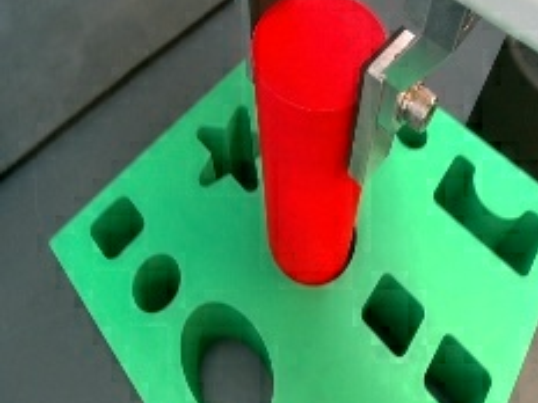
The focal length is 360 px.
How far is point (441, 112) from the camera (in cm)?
25.5
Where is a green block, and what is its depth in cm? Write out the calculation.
Position in the image: (411, 360)
Endpoints: (58, 235), (529, 339)
Size in the image = √((529 - 58)² + (339 - 235)²) = 482 px
Real size ≈ 26.4 cm
Depth = focal length · real size / size in the image = 360 · 26.4 / 482 = 19.7 cm
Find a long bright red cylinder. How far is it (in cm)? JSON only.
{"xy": [309, 54], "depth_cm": 12.7}
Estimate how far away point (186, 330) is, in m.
0.194
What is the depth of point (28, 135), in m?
0.296
